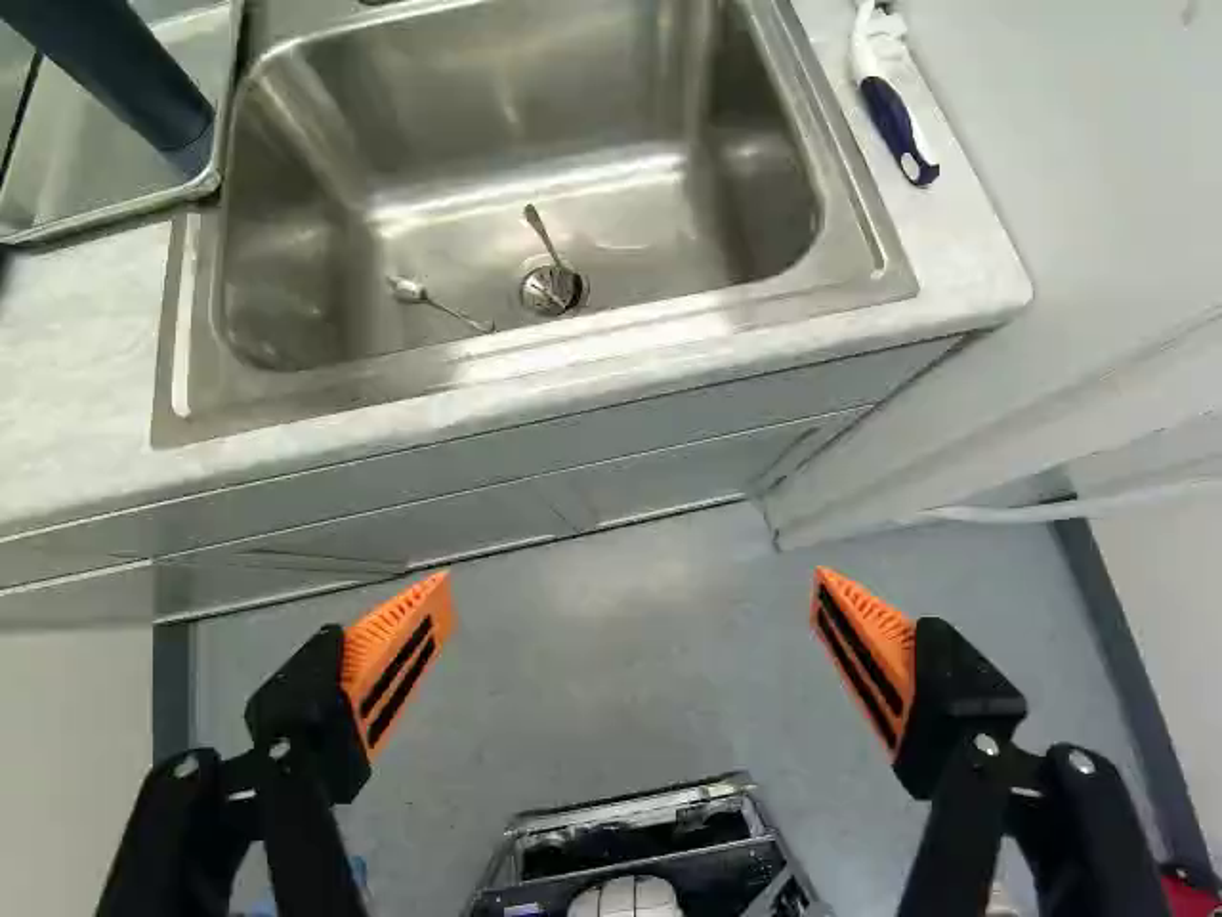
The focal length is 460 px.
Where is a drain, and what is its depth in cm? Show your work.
Location: (554, 291)
Edges: (520, 290), (587, 290)
Apparent size = 587 - 520 = 67 px
Physical size ≈ 9.3 cm
Depth = focal length · physical size / apparent size = 460 · 9.3 / 67 = 63.9 cm
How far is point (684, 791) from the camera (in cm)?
100.8
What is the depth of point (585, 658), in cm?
113.9
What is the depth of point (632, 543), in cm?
120.7
